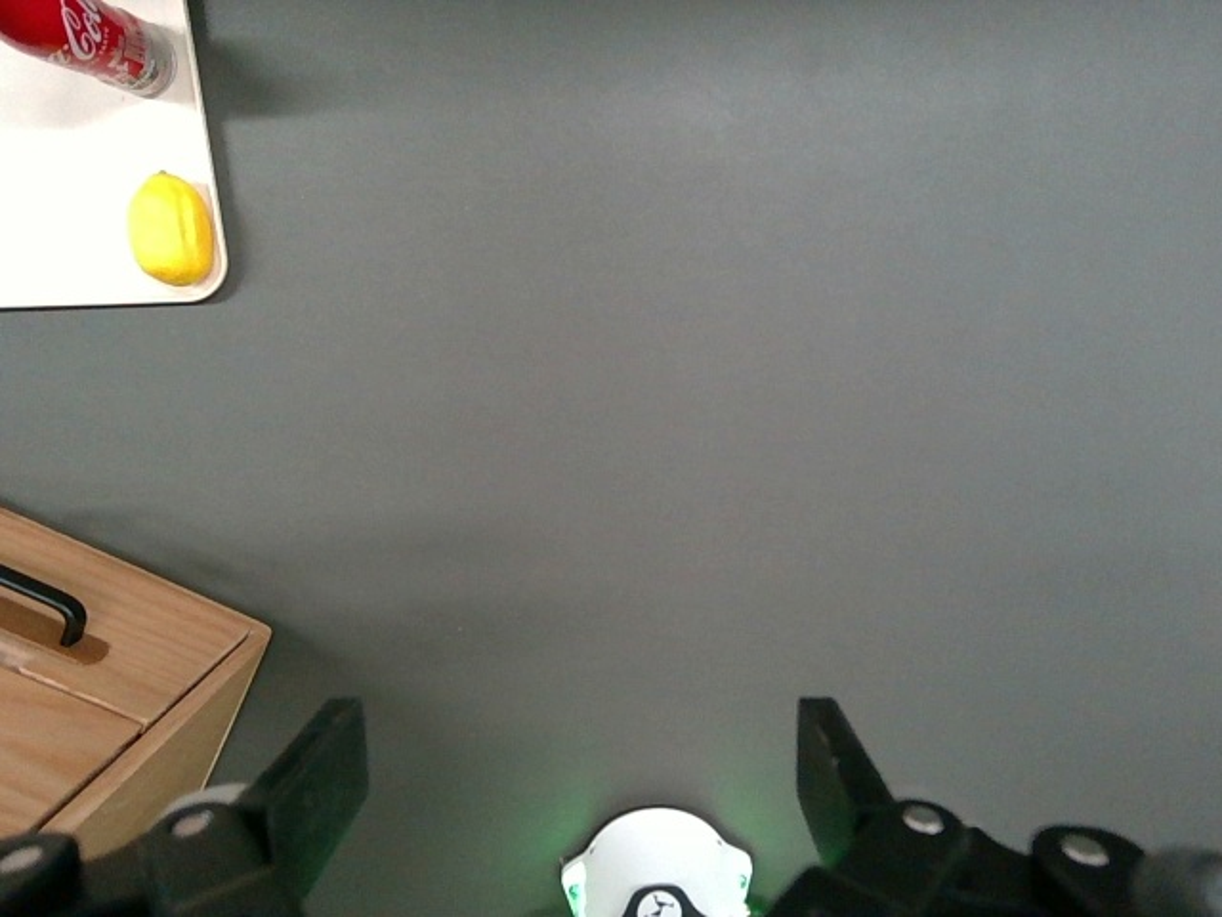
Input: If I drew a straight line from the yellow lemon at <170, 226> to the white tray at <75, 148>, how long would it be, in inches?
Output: They're about 5 inches apart.
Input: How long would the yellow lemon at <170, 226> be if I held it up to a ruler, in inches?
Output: Somewhere around 3 inches.
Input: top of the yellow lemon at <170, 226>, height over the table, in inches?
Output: Its top is 2 inches up.
